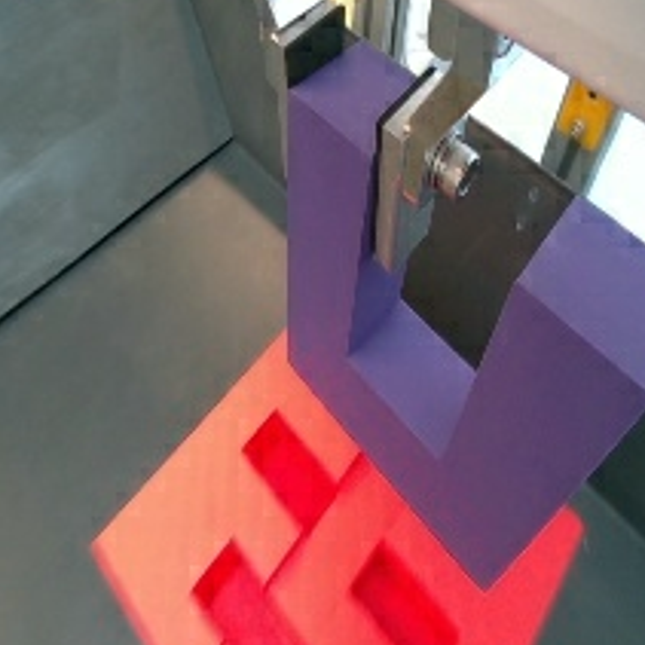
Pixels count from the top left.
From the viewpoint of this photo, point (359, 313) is 16.0 cm away.
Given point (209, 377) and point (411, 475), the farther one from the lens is point (209, 377).
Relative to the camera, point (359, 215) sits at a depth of 13.2 cm.
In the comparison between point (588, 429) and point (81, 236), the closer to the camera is point (588, 429).
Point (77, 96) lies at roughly 47.1 cm from the camera.
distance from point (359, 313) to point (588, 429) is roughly 7.5 cm
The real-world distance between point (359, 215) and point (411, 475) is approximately 7.9 cm.
